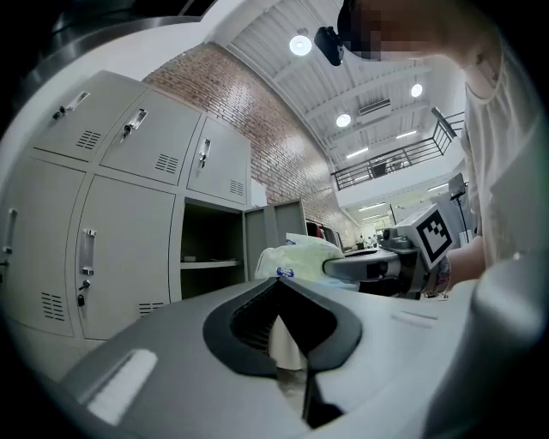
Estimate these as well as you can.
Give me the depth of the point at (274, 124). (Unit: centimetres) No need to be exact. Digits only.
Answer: 204
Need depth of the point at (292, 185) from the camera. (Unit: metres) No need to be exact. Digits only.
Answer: 1.94
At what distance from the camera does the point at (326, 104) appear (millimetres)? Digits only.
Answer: 3078
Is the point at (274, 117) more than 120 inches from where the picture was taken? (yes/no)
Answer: no
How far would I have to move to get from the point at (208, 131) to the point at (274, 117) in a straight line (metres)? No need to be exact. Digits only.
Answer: 2.31
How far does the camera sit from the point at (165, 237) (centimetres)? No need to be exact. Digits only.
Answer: 30
